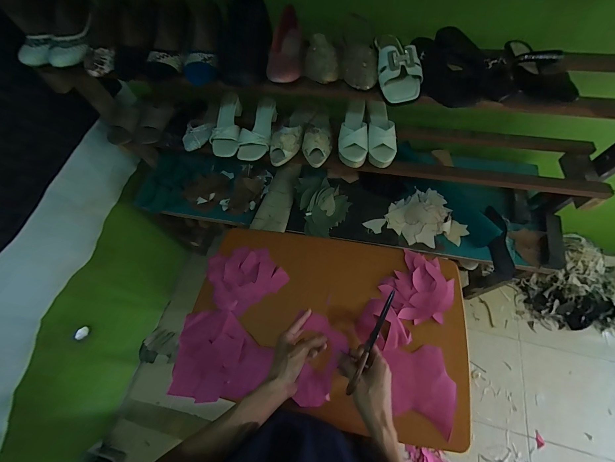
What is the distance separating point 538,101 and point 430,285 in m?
0.485

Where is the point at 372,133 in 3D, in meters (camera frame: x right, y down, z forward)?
(0.184, -0.275, 0.740)

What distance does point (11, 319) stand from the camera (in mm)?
756

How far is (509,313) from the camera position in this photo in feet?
4.264

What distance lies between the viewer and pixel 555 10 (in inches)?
25.24

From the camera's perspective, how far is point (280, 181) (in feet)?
3.055

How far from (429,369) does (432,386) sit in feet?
0.119

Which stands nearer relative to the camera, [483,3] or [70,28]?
[70,28]

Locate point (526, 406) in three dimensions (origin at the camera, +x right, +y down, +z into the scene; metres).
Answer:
(0.959, 0.769, 1.145)

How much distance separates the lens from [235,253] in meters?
0.805

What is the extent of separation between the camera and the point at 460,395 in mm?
609

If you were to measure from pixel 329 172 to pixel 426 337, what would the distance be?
66.6 cm

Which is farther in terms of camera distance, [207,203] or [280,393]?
[207,203]

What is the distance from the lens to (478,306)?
133.6cm

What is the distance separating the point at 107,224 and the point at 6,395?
553 mm

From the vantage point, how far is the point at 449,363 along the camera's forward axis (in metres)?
0.646

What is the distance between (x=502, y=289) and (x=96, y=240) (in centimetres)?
185.9

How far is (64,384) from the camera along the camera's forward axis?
37.30 inches

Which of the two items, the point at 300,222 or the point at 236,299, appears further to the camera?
the point at 300,222

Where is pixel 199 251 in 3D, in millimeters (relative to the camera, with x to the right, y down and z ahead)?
(-621, 117, 1506)

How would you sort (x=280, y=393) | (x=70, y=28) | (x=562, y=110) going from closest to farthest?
(x=280, y=393) → (x=562, y=110) → (x=70, y=28)

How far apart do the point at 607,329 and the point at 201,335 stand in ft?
5.895

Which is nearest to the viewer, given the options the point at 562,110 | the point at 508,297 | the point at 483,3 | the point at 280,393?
the point at 280,393
